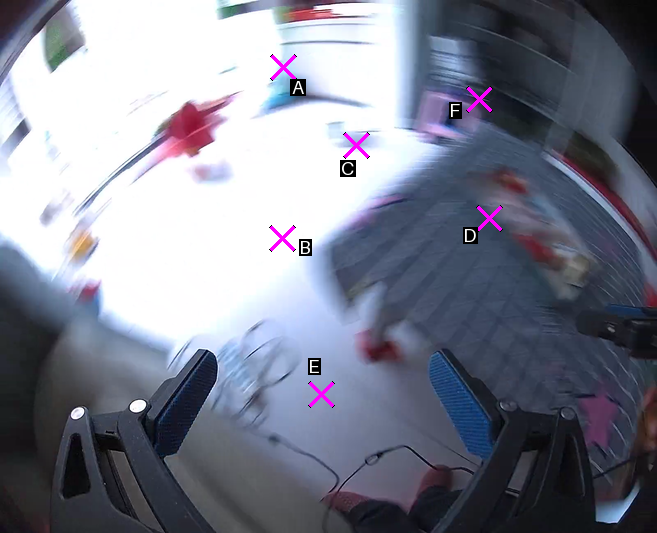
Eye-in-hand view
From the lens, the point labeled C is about 166.6 centimetres away.
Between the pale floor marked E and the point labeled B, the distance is 80.6 centimetres.
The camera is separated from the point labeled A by 217.7 centimetres.
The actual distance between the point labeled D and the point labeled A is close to 313.1 centimetres.
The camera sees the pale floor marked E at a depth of 63.6 centimetres.
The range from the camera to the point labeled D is 38.6 centimetres.
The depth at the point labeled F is 105.4 centimetres.
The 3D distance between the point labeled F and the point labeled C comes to 96.8 centimetres.
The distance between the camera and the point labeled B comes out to 122.3 centimetres.
